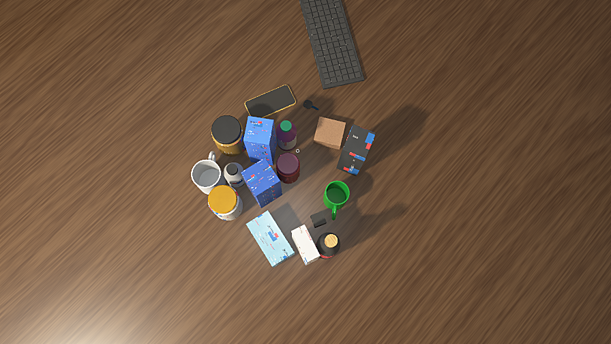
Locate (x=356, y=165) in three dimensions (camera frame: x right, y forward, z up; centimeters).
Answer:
(13.8, 130.4, 1.8)

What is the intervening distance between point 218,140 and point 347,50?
505 mm

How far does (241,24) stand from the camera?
4.978 feet

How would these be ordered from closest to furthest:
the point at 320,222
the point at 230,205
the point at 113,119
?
the point at 230,205 < the point at 320,222 < the point at 113,119

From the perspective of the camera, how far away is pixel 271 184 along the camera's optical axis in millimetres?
1205

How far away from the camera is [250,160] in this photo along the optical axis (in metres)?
1.39

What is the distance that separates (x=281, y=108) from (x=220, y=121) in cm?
21.8

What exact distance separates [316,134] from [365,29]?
1.308 ft

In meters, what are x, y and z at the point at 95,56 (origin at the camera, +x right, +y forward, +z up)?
(-0.646, 1.481, 0.354)

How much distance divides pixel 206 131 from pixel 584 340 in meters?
1.21

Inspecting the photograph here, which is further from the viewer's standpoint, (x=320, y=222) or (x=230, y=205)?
(x=320, y=222)

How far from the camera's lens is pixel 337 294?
1.33 meters

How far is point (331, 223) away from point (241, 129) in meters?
0.37

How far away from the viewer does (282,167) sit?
1.29 metres

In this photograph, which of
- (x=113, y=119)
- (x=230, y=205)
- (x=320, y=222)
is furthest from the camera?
(x=113, y=119)

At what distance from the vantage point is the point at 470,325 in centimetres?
131.7

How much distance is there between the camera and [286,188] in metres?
1.40

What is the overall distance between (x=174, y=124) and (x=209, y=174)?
189 mm

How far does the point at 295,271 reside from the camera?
1341mm

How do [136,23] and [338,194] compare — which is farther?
[136,23]

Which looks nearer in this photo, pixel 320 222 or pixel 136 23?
pixel 320 222

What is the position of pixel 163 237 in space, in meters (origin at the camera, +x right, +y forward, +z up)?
(-0.401, 1.356, -0.184)

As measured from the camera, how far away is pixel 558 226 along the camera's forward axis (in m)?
1.39
